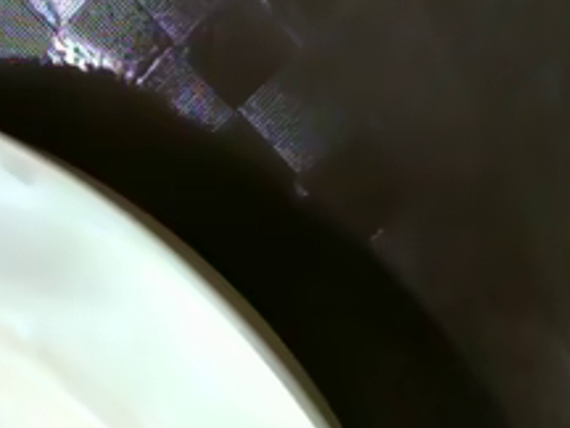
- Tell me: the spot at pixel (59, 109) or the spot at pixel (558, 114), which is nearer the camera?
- Comparing how far the spot at pixel (59, 109) and the spot at pixel (558, 114) are from the camera, the nearer is the spot at pixel (558, 114).
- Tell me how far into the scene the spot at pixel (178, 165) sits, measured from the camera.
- The estimated depth of the spot at pixel (178, 165) from the camera is 12.6 centimetres.
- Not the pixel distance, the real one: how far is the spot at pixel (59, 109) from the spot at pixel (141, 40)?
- The vector from the spot at pixel (59, 109) to the spot at pixel (141, 40) has a length of 1.7 centimetres.
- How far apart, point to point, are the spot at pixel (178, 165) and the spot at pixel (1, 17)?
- Straight-line distance, the spot at pixel (178, 165) to the spot at pixel (1, 17): 3.3 centimetres.
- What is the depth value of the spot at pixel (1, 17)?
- In this image, the depth of the spot at pixel (1, 17) is roughly 12.9 centimetres.
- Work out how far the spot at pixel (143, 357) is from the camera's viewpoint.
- The z-distance from the camera to the spot at pixel (143, 357) is 12.7 centimetres.
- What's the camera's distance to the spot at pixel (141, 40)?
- From the look of it, the spot at pixel (141, 40) is 12.3 centimetres from the camera.
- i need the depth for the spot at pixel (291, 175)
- From the lens, the spot at pixel (291, 175) is about 12.1 centimetres away.
